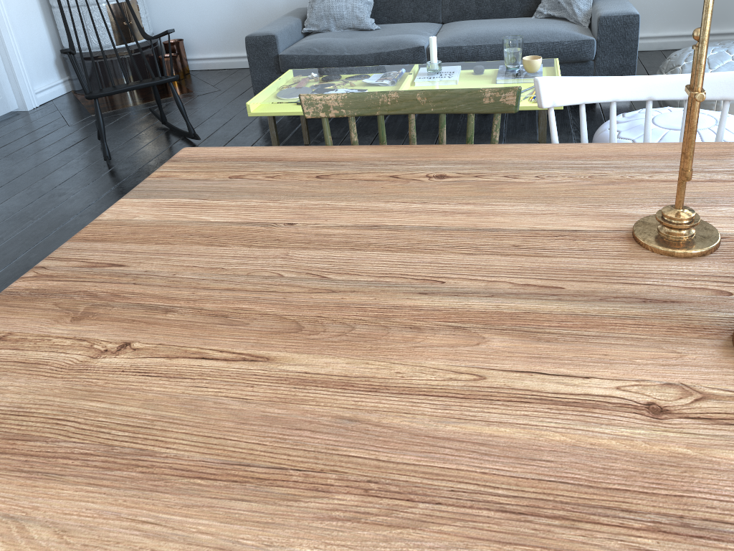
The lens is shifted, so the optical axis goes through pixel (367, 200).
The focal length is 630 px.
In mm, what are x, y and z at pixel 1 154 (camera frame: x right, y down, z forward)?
(-2249, -280, 3879)

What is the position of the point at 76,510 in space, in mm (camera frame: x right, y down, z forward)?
(-264, 281, 572)

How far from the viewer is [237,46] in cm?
532

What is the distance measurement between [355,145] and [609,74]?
2.72m

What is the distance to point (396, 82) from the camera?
1131 cm

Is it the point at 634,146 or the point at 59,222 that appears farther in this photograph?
the point at 59,222

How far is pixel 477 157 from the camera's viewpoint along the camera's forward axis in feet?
4.02

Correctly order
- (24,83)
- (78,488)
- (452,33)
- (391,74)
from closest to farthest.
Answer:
1. (78,488)
2. (452,33)
3. (24,83)
4. (391,74)

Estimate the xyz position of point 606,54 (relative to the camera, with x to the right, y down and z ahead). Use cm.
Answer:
(136, -83, 358)

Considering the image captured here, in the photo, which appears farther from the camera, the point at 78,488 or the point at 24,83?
the point at 24,83

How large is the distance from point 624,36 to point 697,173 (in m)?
2.74

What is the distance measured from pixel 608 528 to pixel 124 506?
0.42 metres

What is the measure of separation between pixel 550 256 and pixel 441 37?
3.22 metres

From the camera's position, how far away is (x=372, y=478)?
0.57 meters

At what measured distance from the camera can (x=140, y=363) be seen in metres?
0.76

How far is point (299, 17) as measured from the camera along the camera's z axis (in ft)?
14.7

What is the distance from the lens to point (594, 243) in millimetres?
907

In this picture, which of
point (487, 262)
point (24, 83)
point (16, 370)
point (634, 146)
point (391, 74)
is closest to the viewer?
point (16, 370)

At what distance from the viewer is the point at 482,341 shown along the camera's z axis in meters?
0.74

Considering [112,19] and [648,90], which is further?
[112,19]

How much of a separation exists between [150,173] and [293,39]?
4.87ft

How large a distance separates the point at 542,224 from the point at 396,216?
232 millimetres

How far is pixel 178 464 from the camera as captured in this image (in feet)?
2.00
